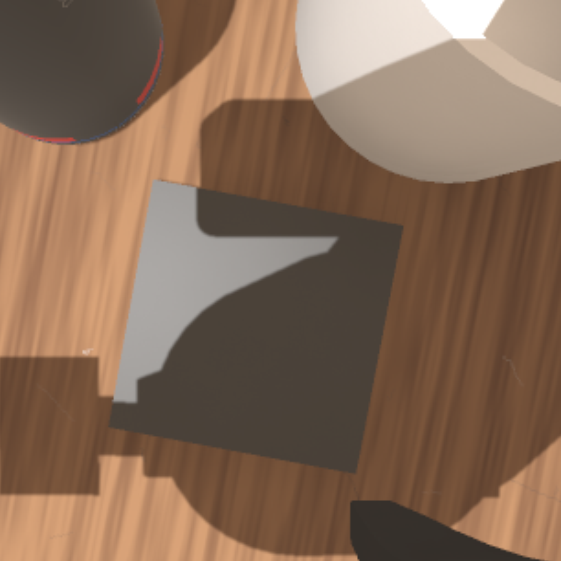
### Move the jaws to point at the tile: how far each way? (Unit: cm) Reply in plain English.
Aligning the claw with the tile in the gripper's own frame takes 2.1 centimeters right and 3.3 centimeters up.

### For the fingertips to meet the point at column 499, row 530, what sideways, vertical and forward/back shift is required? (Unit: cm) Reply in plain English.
For the jaws to reach the point at column 499, row 530, they need to travel 8.9 centimeters right, 2.4 centimeters down and 5.3 centimeters forward.

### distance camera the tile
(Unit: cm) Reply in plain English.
Relative to the camera, the tile sits at a depth of 18.1 centimeters.

